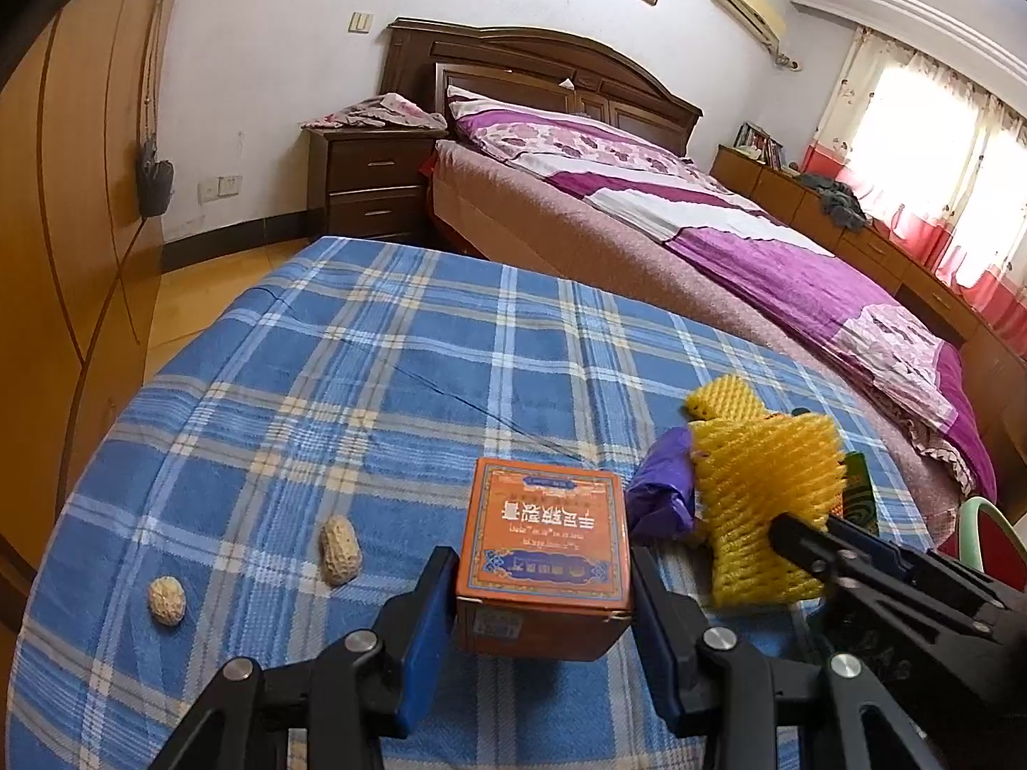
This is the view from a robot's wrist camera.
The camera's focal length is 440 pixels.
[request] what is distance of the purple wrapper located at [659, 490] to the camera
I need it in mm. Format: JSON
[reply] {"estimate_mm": 187}
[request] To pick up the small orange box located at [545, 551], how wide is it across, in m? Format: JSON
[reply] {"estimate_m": 0.043}
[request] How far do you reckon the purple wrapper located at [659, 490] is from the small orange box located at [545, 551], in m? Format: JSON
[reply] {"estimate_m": 0.092}
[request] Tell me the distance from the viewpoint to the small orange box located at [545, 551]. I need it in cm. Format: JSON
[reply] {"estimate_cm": 11.0}
